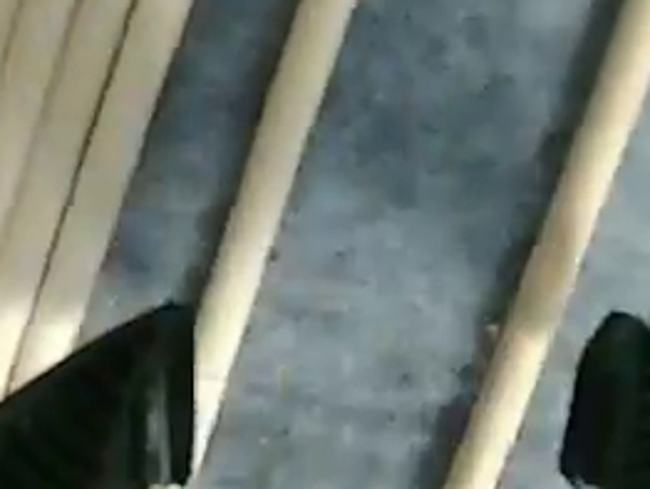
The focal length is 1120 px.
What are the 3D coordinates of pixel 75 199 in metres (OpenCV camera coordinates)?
(-0.029, -0.005, 0.129)

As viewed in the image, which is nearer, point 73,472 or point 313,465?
point 73,472

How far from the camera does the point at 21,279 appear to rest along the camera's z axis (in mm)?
131

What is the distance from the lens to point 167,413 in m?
0.115

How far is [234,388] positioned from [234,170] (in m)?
0.027

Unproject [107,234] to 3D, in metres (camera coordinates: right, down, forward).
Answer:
(-0.025, -0.001, 0.130)

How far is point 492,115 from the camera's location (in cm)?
13.1

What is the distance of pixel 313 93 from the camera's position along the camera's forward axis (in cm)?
12.6

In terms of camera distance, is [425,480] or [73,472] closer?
[73,472]

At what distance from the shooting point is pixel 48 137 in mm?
126

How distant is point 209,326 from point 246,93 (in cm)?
2.8

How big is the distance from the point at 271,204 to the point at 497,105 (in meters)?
0.029

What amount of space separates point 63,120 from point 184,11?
1.9 cm

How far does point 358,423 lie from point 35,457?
0.052 metres

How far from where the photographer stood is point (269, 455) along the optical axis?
142 mm

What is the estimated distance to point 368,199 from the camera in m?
0.133

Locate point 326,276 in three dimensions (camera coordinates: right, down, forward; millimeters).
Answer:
(0, 4, 135)

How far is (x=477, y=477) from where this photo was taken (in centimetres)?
14.4

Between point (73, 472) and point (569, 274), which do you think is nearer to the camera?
point (73, 472)

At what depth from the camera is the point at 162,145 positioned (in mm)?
129
